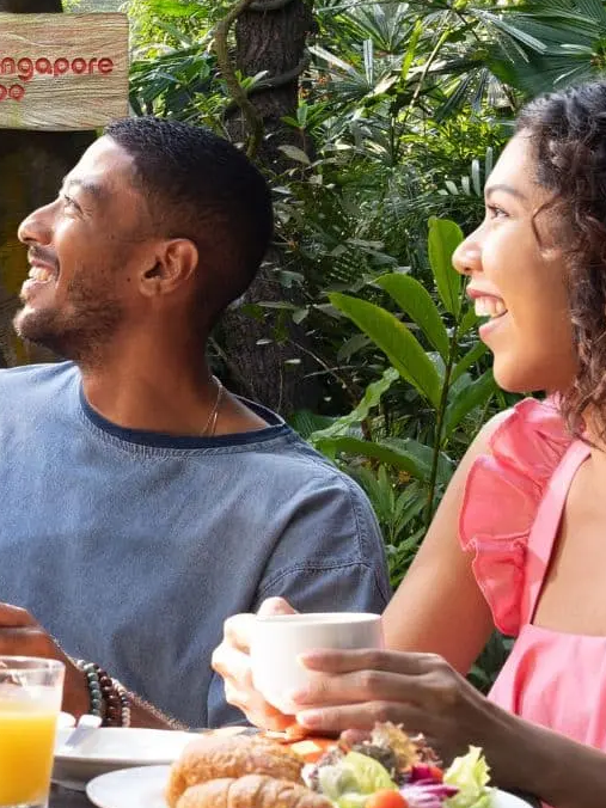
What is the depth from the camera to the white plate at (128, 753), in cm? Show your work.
Opposite edges: (55, 753), (188, 743)
Actual size across the view ≈ 11.1 cm
Size in the image = √((188 - 55)² + (753 - 743)²) = 133 px
Focal length ≈ 2060 px
Distance from the camera = focal length · actual size / size in the image = 2060 · 11.1 / 133 = 171.9 cm
